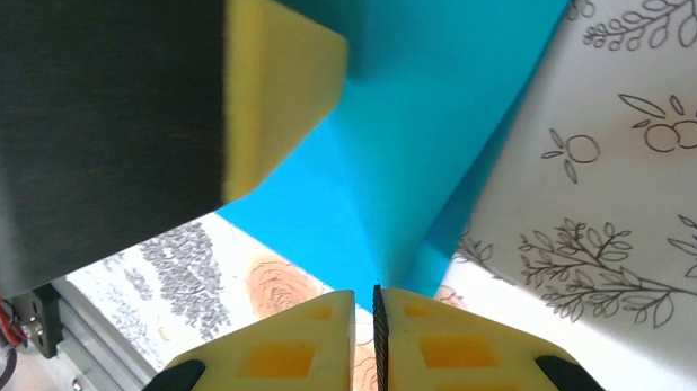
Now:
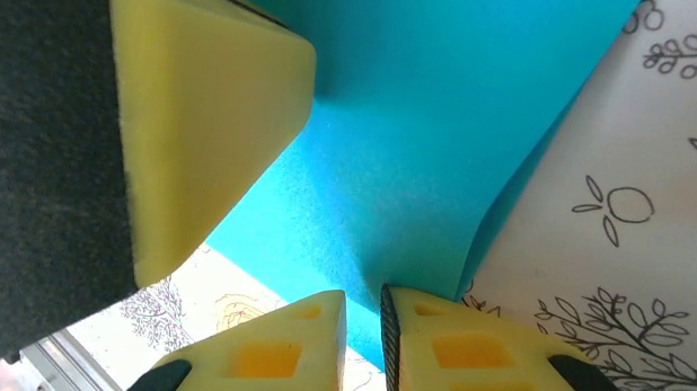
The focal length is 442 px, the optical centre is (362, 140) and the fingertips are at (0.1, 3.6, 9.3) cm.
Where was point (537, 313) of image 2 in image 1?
[520, 246]
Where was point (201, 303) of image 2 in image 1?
[238, 275]
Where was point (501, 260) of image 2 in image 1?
[490, 204]
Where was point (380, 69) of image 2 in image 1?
[393, 56]
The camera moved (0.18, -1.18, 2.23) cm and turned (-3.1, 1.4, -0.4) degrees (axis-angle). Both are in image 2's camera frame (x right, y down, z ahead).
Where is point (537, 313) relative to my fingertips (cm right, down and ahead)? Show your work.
Same point in image 1: (520, 246)
Lens distortion: small
With the camera's turn undone = (520, 246) rotated by (3.1, -1.4, 0.4) degrees = (506, 221)
Shift in y = 221 - 313 = -92 px
Pixels from centre = 221 - 140 = 81 px
Depth = (focal length * move down - pixels from centre * move ahead) / shift = (442 * (-1.18) - 81 * 2.23) / (-92) = (-521.56 - 180.63) / (-92) = -702.19 / (-92) = 7.6 cm
Right of the camera = (x - centre x) * depth / focal length = (537 - 362) * 7.6 / 442 = 3.0 cm
Down from the camera = (y - centre y) * depth / focal length = (313 - 140) * 7.6 / 442 = 3.0 cm
Offset = (right, down, depth) - fingertips = (3.0, 3.0, 7.6) - (0.1, 3.6, 9.3) = (2.9, -0.6, -1.7) cm
Between the fingers? maybe
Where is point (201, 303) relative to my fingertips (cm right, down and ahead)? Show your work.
Same point in image 1: (238, 275)
Lens distortion: small
With the camera's turn undone = (238, 275) rotated by (3.1, -1.4, 0.4) degrees = (227, 249)
Shift in y = 249 - 303 = -54 px
Pixels from centre = 249 - 140 = 109 px
Depth = (focal length * move down - pixels from centre * move ahead) / shift = (442 * (-1.18) - 109 * 2.23) / (-54) = (-521.56 - 243.07) / (-54) = -764.63 / (-54) = 14.2 cm
Right of the camera = (x - centre x) * depth / focal length = (201 - 362) * 14.2 / 442 = -5.2 cm
Down from the camera = (y - centre y) * depth / focal length = (303 - 140) * 14.2 / 442 = 5.2 cm
Offset = (right, down, depth) - fingertips = (-5.2, 5.2, 14.2) - (0.1, 3.6, 9.3) = (-5.3, 1.6, 4.9) cm
Between the fingers? no
